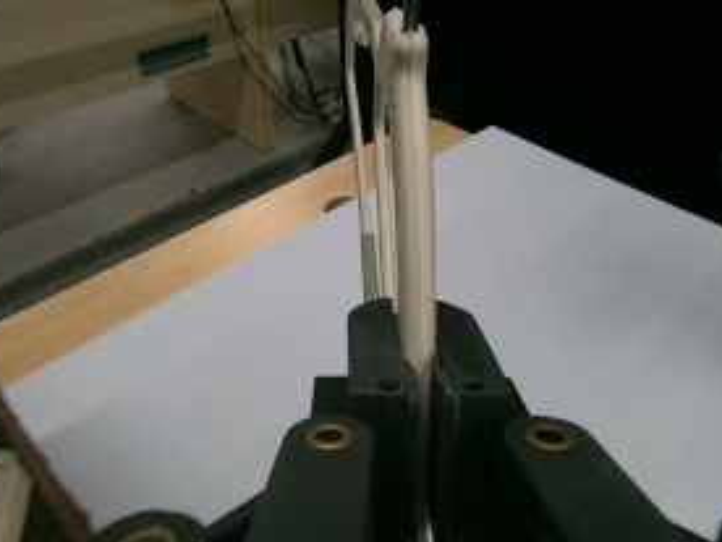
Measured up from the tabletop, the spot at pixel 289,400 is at 0.00 metres.
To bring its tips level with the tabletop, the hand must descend 0.26 metres.
